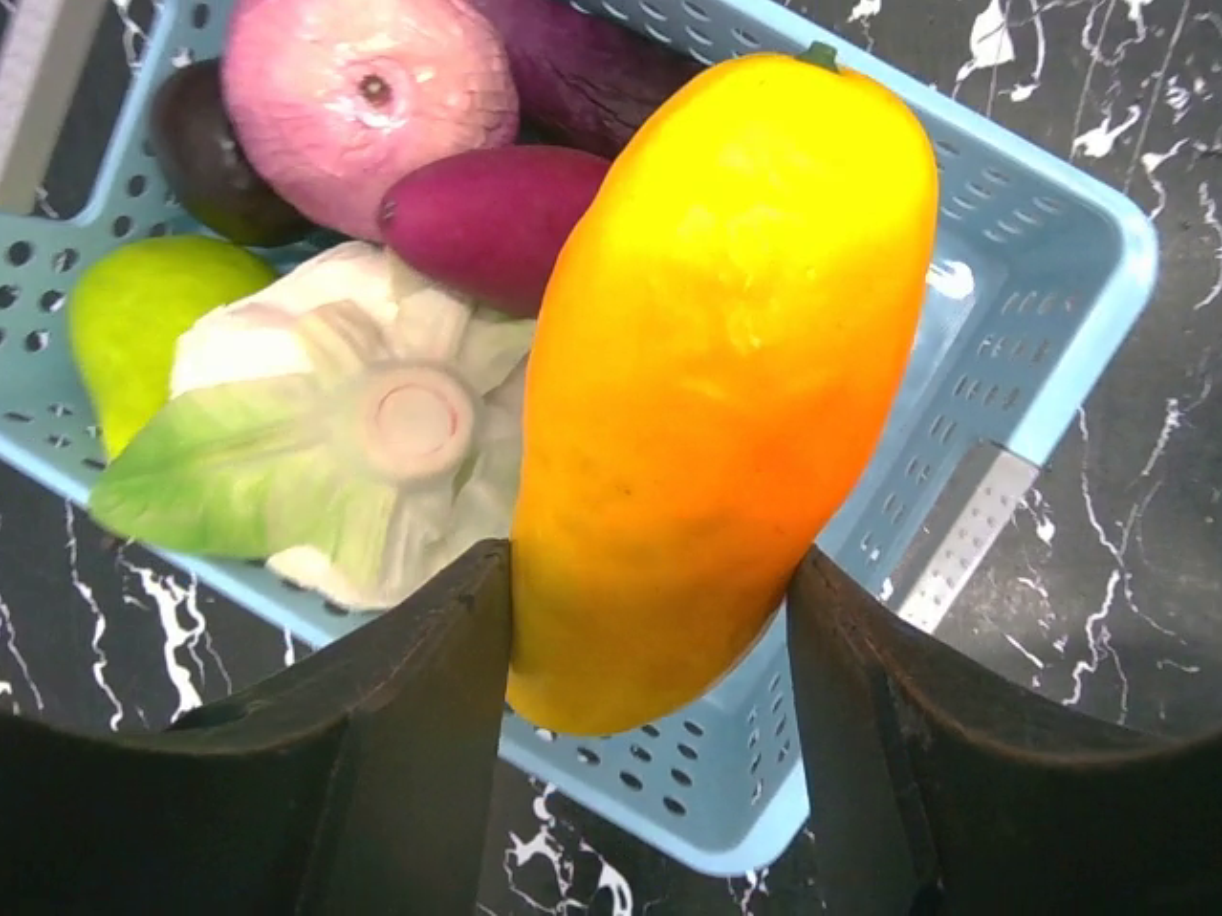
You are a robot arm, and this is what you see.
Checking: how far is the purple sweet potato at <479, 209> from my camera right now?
20.3 centimetres.
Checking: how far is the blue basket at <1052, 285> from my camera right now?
22.8 centimetres.
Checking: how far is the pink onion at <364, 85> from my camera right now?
20.9 centimetres.
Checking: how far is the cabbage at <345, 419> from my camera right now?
22.3 centimetres.
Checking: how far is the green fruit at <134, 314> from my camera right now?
24.7 centimetres.
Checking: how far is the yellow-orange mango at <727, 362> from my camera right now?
10.3 centimetres.
